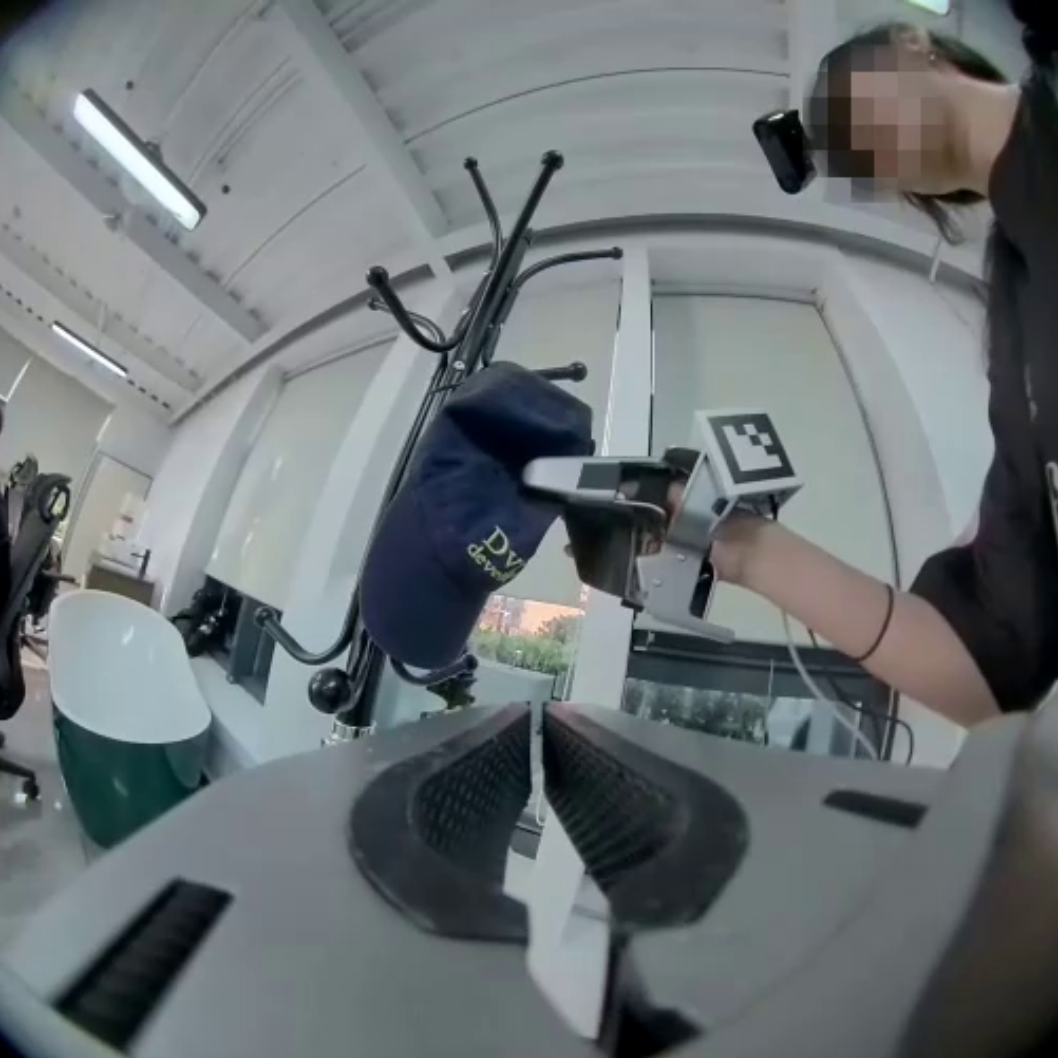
<question>Does a 0.06 m opening suffice to grasp the cap across its width?
A. No B. Yes</question>
<answer>A. No</answer>
<question>Depth of the cap from the viewer?
A. 0.139 m B. 0.087 m C. 0.220 m D. 0.055 m</question>
<answer>C. 0.220 m</answer>
